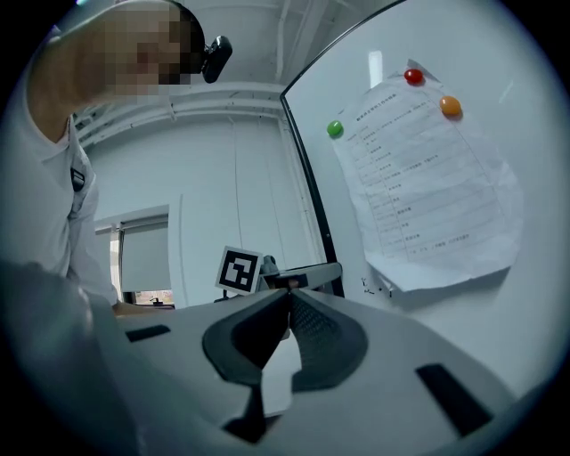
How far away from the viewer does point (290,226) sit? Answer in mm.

roughly 1051 millimeters

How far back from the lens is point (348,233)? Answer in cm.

roughly 20.7 centimeters

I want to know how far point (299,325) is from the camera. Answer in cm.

roughly 8.7 centimeters

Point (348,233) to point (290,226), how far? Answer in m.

roughly 0.847 meters

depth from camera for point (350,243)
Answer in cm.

roughly 20.5 centimeters

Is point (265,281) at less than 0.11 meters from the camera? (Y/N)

N

